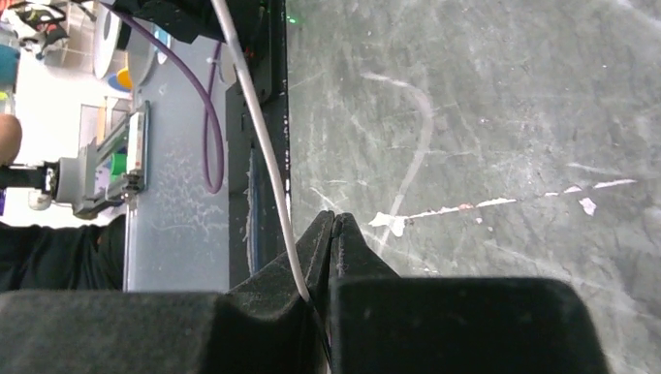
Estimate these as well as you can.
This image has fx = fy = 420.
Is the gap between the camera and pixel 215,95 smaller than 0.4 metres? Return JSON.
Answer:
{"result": false}
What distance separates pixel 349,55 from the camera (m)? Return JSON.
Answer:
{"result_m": 0.349}
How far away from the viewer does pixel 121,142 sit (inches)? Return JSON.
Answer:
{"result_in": 34.2}
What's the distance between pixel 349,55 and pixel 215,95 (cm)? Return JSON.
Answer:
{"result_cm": 25.7}
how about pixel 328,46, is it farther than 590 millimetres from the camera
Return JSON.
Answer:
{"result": false}
